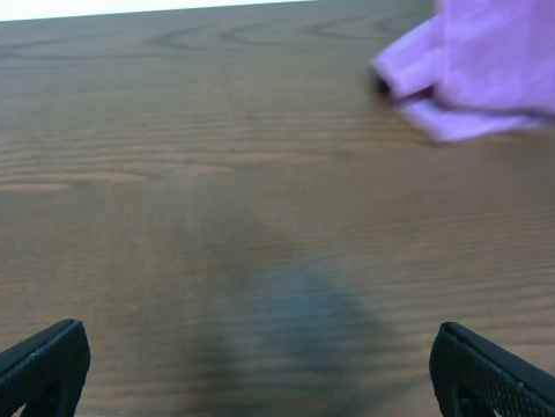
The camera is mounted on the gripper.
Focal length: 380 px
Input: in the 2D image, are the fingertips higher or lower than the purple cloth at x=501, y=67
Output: The fingertips are lower in the 2D image.
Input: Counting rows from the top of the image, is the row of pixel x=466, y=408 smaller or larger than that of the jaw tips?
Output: The row number is larger for pixel x=466, y=408.
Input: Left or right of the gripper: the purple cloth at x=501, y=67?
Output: That's right.
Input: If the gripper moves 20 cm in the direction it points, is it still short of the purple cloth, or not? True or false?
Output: True.
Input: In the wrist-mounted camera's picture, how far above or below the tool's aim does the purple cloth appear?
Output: Roughly 3.9 cm up.
